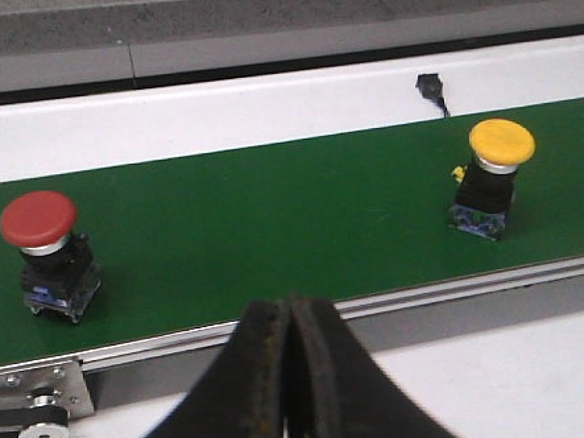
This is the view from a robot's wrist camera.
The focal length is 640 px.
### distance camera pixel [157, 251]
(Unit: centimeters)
Roughly 42.0 centimeters

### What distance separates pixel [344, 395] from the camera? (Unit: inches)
Roughly 3.3 inches

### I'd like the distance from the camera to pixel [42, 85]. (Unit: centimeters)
Roughly 62.2 centimeters

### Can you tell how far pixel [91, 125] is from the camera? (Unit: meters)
Roughly 0.604 meters

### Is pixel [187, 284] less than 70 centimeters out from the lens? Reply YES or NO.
YES

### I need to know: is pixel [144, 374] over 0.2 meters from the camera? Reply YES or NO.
YES

